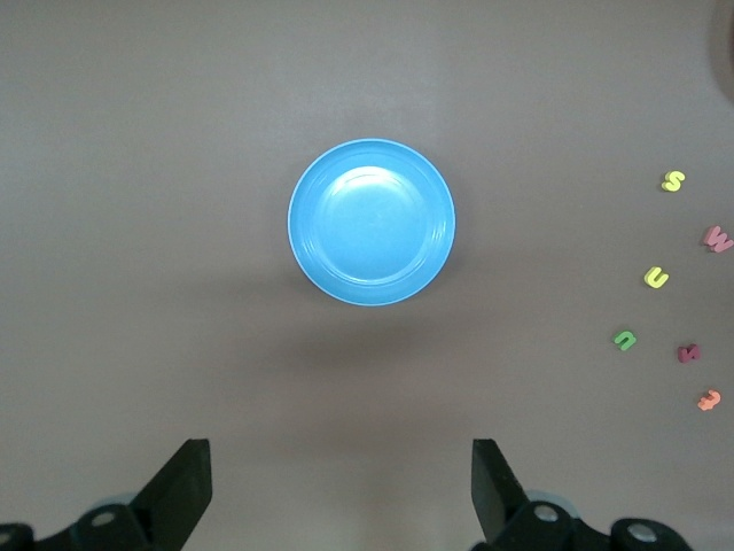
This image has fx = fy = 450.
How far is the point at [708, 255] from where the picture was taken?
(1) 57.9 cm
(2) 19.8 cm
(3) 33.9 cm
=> 1
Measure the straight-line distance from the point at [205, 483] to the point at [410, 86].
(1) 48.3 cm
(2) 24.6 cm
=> 1
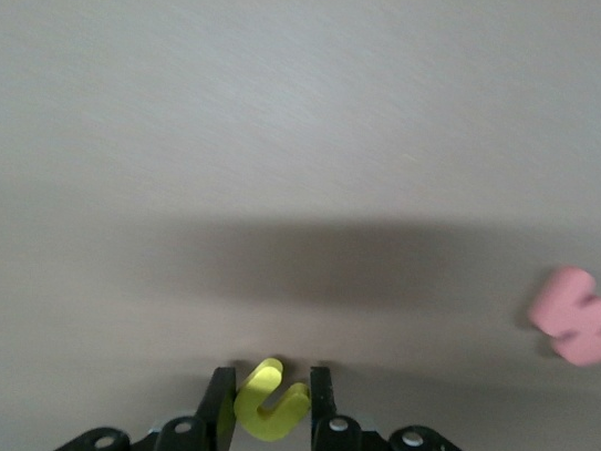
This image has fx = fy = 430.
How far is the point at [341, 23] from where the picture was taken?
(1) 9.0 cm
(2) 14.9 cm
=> 2
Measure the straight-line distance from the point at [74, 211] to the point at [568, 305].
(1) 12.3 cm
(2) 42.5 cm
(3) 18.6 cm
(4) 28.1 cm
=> 3
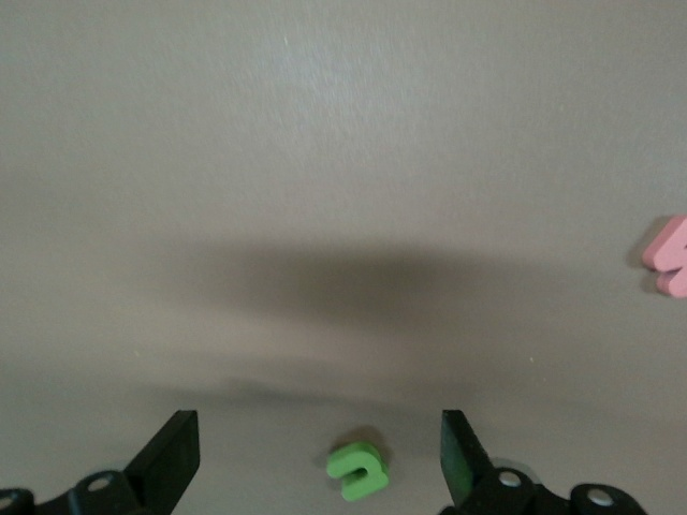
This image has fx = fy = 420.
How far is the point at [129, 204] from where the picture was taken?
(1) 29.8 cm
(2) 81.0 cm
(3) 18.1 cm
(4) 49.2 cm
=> 3
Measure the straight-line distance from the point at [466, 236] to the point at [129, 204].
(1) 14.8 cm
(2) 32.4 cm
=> 1
